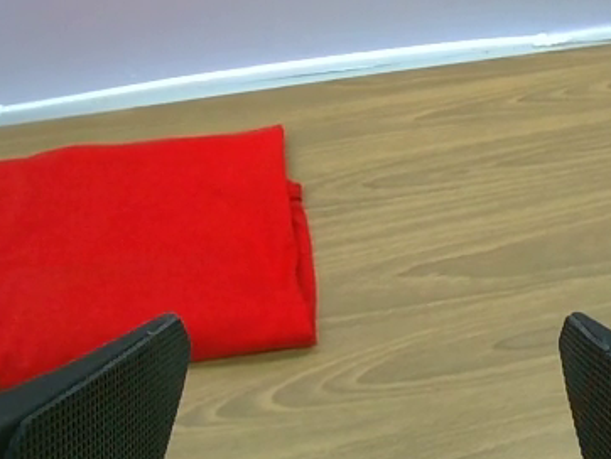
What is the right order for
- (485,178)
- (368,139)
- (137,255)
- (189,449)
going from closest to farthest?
(189,449) → (137,255) → (485,178) → (368,139)

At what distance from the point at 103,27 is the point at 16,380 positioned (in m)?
0.32

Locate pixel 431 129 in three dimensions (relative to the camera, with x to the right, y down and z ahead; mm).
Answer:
(112, -89, 579)

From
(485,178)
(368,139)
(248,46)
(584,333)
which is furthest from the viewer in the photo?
(248,46)

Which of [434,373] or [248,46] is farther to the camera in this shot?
[248,46]

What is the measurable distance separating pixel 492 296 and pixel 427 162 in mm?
142

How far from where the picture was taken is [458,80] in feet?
2.03

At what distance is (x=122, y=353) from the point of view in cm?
12.3

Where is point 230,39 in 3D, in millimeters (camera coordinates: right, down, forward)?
(-67, -176, 632)

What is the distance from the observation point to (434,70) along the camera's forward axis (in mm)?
631

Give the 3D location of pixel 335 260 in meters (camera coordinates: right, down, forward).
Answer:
(0.023, 0.024, 0.497)

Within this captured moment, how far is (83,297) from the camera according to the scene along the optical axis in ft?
1.51

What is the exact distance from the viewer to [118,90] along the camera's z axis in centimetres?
65.3

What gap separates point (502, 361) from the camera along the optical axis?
0.43 m

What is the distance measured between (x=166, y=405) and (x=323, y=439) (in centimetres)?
28.9

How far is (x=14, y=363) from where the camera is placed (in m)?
0.44

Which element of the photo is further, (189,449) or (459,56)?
(459,56)

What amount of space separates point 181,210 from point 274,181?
7.2 cm

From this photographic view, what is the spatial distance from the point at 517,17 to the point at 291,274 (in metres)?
0.38

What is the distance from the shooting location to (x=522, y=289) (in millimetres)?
464

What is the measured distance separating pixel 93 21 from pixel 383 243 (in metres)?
0.33

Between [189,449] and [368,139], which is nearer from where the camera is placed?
[189,449]

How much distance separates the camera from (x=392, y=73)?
63.2 centimetres
